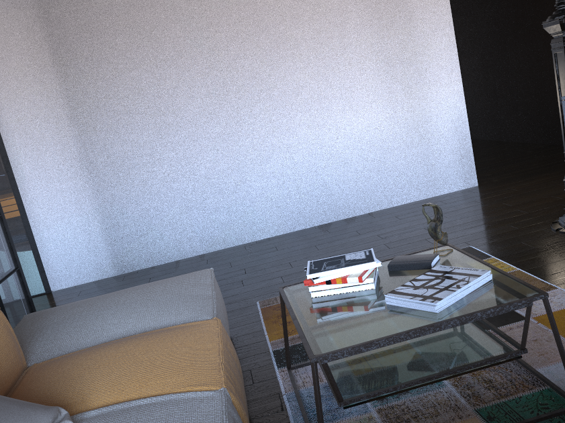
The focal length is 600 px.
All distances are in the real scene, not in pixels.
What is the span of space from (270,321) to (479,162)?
14.5ft

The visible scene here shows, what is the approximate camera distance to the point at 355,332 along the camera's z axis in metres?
1.83

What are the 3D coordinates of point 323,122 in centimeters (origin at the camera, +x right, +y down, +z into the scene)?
(36, -78, 527)

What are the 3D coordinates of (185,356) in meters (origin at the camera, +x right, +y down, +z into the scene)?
(-0.32, 0.49, 2.01)

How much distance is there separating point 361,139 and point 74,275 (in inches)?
109

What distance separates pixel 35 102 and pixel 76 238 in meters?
1.16

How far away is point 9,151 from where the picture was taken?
4973 millimetres

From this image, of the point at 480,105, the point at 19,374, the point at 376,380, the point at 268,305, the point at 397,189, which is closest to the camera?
the point at 376,380

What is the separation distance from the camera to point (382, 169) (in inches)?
213

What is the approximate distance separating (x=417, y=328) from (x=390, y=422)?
460 millimetres

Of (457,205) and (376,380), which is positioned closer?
(376,380)

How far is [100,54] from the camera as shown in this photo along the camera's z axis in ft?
16.2

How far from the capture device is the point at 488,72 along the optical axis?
7.97 meters

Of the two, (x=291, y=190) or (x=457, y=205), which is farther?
(x=291, y=190)

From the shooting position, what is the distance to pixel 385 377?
6.39 ft

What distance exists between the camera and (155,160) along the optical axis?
5132 mm

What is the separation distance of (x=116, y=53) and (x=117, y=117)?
20.4 inches

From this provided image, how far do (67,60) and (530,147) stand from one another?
515 cm

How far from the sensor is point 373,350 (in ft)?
7.10

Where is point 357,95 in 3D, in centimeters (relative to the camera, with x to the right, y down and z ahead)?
(67, -103, 527)

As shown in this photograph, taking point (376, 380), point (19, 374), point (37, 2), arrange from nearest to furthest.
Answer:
1. point (376, 380)
2. point (19, 374)
3. point (37, 2)

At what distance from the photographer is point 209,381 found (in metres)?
1.82

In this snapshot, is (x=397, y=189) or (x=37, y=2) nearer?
(x=37, y=2)
